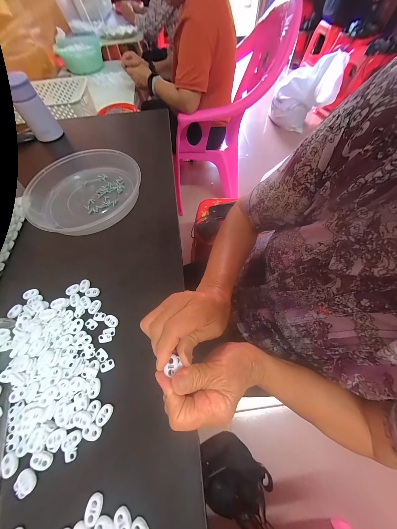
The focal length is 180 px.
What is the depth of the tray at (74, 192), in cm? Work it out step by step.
Edges: (24, 213), (141, 174)
Actual size: about 27.2 cm
Apparent size = sqrt((141 - 24)^2 + (213 - 174)^2) = 123 px
Distance from the camera = focal length * actual size / apparent size = 180 * 27.2 / 123 = 39.8 cm
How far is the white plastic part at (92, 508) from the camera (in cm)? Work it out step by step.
Edges: (99, 492), (88, 527)
Actual size: about 3.8 cm
Apparent size = sqrt((99 - 88)^2 + (527 - 492)^2) = 37 px
Distance from the camera = focal length * actual size / apparent size = 180 * 3.8 / 37 = 18.5 cm
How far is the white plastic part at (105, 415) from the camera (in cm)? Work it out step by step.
Edges: (111, 404), (97, 425)
Actual size: about 3.2 cm
Apparent size = sqrt((111 - 97)^2 + (425 - 404)^2) = 25 px
Distance from the camera = focal length * actual size / apparent size = 180 * 3.2 / 25 = 23.0 cm
